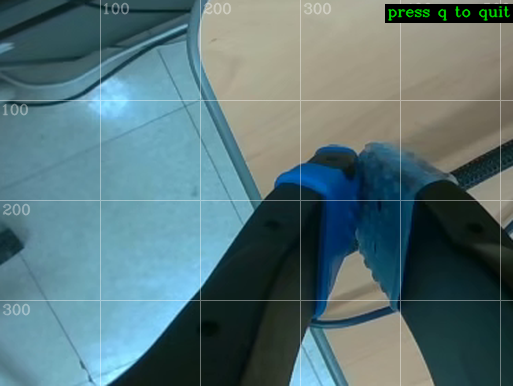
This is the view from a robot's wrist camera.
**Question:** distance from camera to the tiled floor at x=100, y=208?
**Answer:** 118.1 cm

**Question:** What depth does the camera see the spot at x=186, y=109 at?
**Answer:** 111.0 cm

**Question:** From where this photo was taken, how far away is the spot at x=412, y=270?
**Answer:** 10.6 cm

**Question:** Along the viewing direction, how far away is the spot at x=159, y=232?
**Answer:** 118.4 cm

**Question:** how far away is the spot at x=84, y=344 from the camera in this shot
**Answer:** 127.0 cm

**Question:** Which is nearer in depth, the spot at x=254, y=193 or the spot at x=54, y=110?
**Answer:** The spot at x=254, y=193

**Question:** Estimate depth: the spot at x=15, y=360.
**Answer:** 130.0 cm

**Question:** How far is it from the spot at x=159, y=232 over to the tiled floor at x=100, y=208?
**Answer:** 13.4 cm

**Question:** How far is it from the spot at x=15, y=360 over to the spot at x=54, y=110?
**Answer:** 58.4 cm

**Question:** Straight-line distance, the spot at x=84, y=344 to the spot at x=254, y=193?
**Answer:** 105.2 cm

